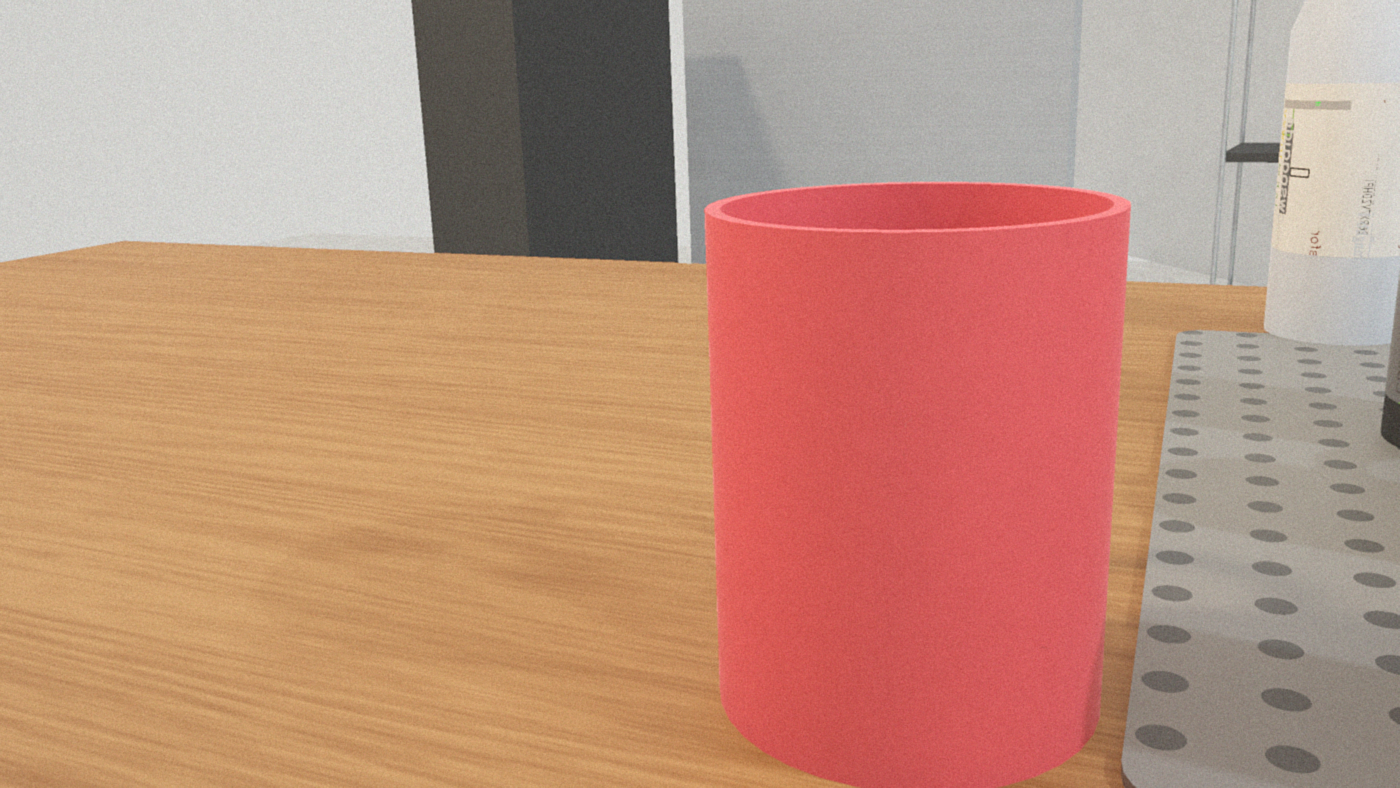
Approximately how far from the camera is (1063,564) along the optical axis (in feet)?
0.75

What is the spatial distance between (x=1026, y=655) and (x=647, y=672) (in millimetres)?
93

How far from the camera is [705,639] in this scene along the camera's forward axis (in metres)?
0.30

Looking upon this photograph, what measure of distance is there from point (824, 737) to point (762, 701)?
1.6cm

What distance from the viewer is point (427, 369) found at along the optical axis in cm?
57.4

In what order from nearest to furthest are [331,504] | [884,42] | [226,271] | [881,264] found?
[881,264] → [331,504] → [226,271] → [884,42]

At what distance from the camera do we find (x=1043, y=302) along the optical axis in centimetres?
21.1

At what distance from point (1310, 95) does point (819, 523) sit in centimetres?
42.8

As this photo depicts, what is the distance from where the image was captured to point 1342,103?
52.7 cm

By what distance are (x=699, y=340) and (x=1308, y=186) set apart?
0.29m

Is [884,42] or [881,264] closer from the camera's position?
[881,264]

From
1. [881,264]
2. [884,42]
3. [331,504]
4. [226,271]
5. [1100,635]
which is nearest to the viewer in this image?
[881,264]

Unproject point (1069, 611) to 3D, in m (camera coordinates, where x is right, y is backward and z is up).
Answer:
(0.070, -0.232, -0.041)

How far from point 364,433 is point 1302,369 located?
0.39 m

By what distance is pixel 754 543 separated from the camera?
0.779 feet

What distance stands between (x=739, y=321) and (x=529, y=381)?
1.076ft

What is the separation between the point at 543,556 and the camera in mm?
351

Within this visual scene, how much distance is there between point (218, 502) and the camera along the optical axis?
15.92 inches

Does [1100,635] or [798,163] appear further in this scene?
[798,163]

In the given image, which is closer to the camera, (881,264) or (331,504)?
(881,264)

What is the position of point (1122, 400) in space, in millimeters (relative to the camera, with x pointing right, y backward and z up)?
(169, -486, -3)

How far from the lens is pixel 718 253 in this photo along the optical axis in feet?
0.76

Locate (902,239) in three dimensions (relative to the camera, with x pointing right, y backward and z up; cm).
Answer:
(3.4, -20.5, 2.6)
